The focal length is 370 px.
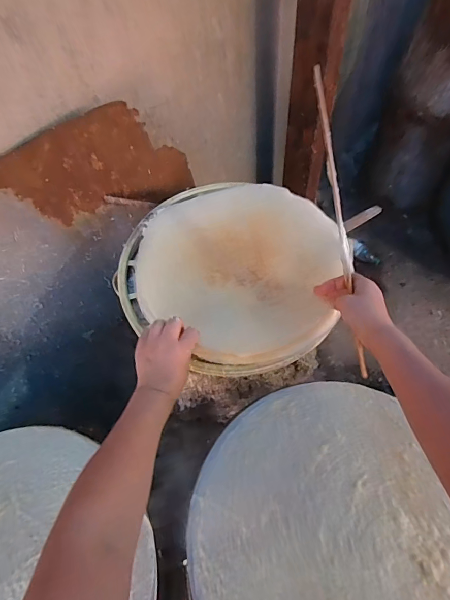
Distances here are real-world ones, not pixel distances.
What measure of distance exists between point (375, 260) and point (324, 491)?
137.4cm

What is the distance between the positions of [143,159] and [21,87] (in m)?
0.242

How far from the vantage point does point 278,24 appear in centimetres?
104.8

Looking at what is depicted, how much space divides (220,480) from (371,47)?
5.995 ft

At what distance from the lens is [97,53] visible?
2.274ft

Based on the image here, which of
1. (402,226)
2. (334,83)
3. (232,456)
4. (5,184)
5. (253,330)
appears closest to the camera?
(232,456)

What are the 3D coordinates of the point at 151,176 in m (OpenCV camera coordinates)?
(-0.162, -0.273, 0.813)

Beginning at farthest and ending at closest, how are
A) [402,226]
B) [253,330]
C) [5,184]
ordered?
1. [402,226]
2. [5,184]
3. [253,330]

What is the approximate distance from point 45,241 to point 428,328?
142.4 centimetres

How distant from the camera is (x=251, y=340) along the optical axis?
1.923 feet

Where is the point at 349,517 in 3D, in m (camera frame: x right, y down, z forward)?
(0.150, 0.262, 0.445)

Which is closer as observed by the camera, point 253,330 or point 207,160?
point 253,330

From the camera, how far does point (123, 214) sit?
0.856 meters

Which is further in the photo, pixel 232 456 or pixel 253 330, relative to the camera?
pixel 253 330

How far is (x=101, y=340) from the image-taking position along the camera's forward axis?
1050mm

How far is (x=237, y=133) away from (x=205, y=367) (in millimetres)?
850

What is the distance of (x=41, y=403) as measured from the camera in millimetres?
979

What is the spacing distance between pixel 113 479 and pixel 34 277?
58.2 cm

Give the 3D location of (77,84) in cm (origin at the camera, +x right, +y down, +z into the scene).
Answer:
(-27.5, -40.3, 68.9)

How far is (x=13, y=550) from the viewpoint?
450 mm

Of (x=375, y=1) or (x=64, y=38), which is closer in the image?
(x=64, y=38)

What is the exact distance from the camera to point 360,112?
5.815ft

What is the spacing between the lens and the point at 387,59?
1.622 metres
